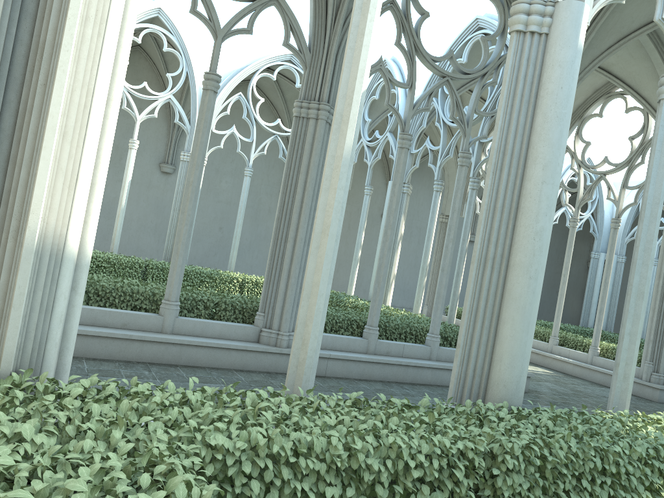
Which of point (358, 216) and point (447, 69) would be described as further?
point (358, 216)

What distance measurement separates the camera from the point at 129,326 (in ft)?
25.5

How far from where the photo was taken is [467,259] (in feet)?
86.3

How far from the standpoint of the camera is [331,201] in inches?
154

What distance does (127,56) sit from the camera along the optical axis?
10.9ft

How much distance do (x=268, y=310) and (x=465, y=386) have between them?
4.60m

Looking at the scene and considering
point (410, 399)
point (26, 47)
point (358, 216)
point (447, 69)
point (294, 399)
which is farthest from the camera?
point (358, 216)

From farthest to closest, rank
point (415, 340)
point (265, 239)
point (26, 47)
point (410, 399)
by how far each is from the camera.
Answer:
point (265, 239)
point (415, 340)
point (410, 399)
point (26, 47)

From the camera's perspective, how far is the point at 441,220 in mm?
20388

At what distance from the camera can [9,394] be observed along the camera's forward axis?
9.09 feet

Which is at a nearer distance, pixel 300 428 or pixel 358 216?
pixel 300 428

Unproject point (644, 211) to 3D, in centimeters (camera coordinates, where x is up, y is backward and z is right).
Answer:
(35, -544, 295)

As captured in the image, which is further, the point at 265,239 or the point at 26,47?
the point at 265,239

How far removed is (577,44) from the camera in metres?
4.45

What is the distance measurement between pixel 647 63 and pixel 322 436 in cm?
1317

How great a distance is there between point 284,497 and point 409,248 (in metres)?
22.4

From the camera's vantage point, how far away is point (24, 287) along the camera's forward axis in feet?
9.45

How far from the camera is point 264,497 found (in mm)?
2863

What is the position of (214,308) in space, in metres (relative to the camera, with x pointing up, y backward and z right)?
(-0.92, -8.89, -1.81)

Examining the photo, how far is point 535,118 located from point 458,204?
18.5ft

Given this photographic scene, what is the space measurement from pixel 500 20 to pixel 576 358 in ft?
28.8

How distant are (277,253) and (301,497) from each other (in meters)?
5.94

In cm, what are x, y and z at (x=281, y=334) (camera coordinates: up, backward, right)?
(-127, -853, -75)
